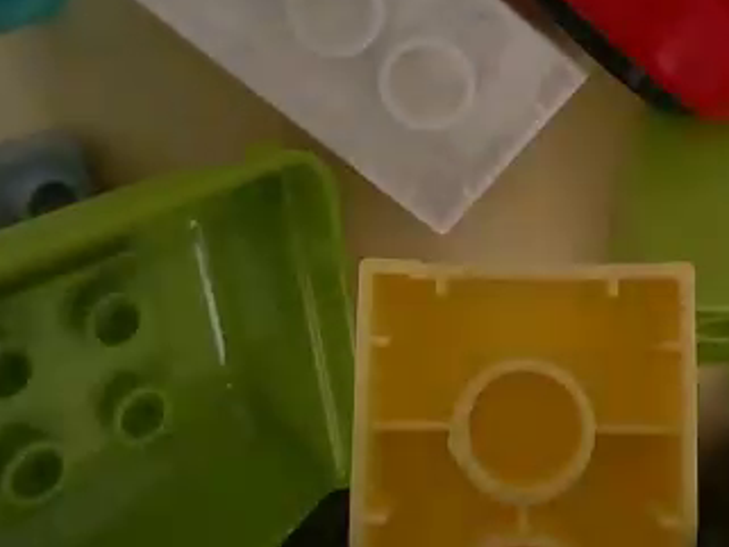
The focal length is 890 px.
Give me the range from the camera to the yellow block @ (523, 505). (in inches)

about 3.2 in

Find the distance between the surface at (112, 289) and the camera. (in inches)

about 4.9 in

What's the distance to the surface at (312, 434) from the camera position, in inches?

about 5.8 in

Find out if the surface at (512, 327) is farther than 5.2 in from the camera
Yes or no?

no

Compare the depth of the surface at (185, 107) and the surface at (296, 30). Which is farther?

the surface at (185, 107)

